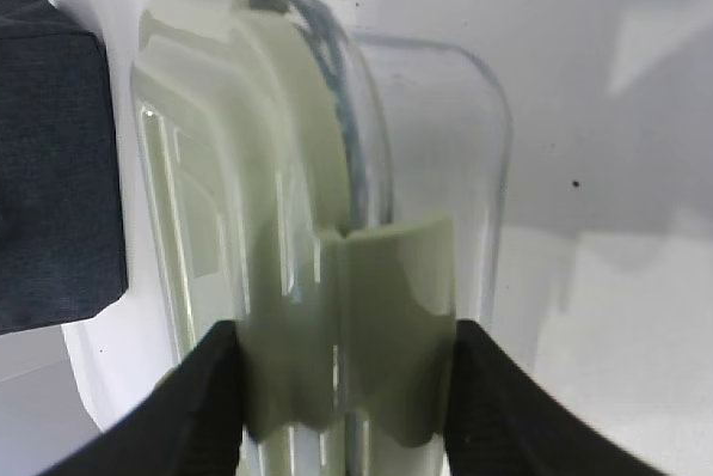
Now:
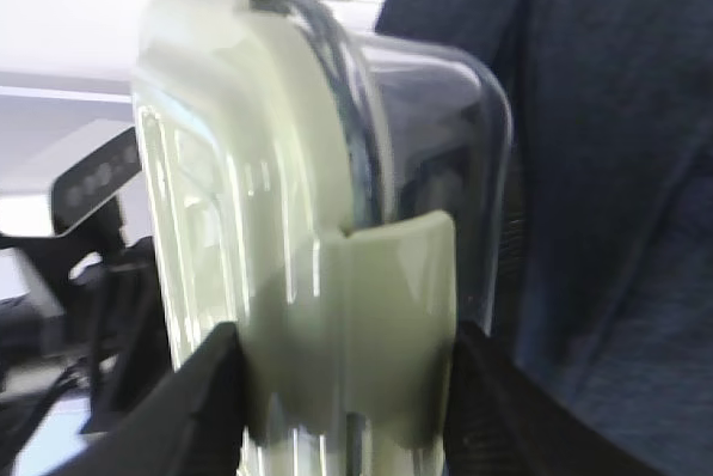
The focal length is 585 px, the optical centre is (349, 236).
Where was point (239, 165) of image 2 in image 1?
moved
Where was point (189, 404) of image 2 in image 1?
on the gripper
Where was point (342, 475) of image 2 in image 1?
moved
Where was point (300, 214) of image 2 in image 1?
moved
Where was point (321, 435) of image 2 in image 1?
moved
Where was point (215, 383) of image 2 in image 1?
on the gripper
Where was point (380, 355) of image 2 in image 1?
moved
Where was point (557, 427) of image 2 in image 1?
on the gripper
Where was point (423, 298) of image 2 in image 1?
moved
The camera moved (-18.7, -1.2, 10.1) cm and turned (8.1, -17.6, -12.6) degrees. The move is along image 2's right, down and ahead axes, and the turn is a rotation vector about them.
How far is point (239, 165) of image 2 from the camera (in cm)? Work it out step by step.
Match in image 1: it moved, so can't triangulate
Depth by eye ~ 9.4 cm
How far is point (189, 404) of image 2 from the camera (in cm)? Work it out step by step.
Match in image 1: it moves with the camera, so can't triangulate
Depth by eye ~ 8.5 cm
